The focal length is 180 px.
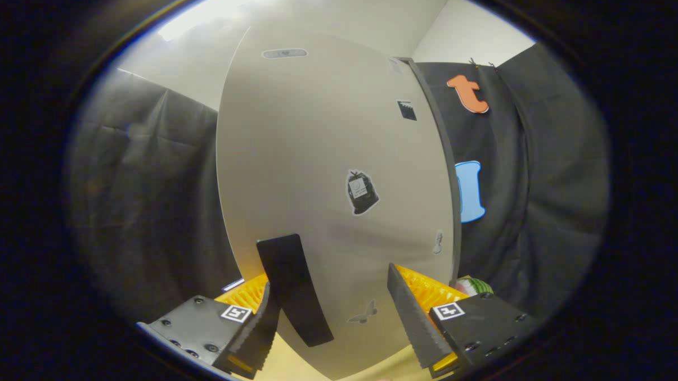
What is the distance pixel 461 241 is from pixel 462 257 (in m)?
0.105

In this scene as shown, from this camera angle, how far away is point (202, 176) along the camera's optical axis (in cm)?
71.7

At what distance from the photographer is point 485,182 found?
652 mm

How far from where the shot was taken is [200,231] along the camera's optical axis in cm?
63.6

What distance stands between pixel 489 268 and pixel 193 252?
1454 millimetres

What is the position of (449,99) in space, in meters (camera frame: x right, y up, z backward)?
(0.528, 0.509, -0.667)

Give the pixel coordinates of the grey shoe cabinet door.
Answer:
(318, 154)

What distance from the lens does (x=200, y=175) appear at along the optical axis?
70.2 cm

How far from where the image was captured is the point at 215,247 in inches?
27.09

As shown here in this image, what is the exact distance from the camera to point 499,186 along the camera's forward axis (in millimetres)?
622

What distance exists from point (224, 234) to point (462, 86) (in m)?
1.477

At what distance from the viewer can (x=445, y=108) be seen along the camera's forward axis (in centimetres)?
68.3

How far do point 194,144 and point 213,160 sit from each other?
6.27 inches

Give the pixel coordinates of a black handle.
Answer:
[292,289]

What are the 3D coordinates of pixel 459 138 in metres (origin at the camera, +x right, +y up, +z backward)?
(0.547, 0.277, -0.679)

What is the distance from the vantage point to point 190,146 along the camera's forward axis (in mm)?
639
